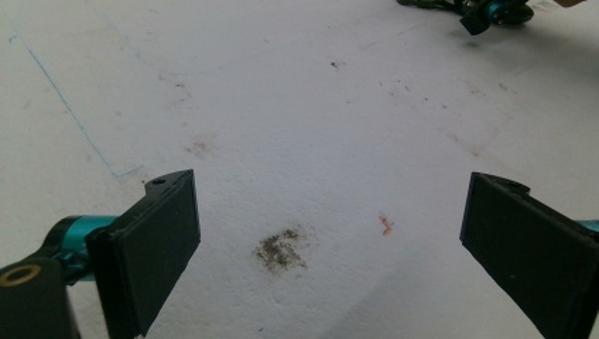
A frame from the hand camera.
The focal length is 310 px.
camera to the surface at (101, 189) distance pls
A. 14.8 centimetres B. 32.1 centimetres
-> A.
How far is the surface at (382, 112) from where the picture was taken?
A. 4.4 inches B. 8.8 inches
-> B.
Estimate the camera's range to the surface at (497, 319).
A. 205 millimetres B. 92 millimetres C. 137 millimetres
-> C.
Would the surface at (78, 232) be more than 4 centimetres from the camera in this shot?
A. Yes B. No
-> A.
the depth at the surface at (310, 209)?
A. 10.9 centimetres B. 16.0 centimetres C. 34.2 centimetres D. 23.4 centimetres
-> B.
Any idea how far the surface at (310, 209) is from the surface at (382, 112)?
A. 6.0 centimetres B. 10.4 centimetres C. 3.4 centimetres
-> B.
